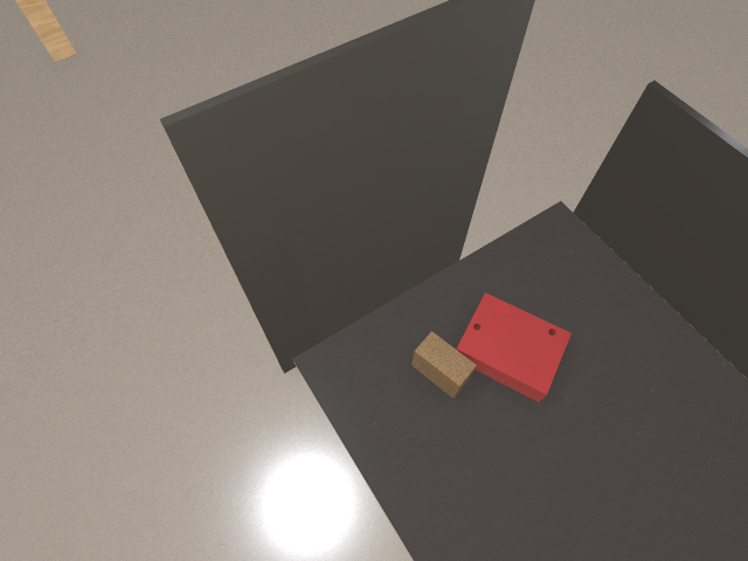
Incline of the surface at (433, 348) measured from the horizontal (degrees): 0
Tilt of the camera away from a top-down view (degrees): 29
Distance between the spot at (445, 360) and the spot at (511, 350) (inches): 6
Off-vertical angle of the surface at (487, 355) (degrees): 89
